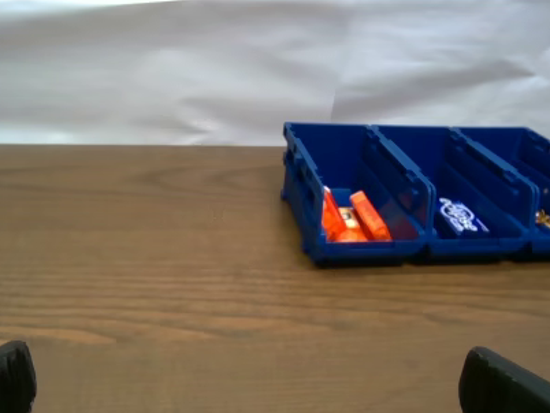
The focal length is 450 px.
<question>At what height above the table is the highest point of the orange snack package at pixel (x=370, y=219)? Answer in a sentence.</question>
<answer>It reaches 4.0 cm.</answer>
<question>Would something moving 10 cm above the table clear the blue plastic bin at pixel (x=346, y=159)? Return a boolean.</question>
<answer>true</answer>
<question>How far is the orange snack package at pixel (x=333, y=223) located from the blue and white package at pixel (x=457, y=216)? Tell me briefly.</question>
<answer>~13.1 cm</answer>
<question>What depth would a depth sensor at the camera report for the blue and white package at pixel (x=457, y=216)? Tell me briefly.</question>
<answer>Approximately 44.1 cm.</answer>
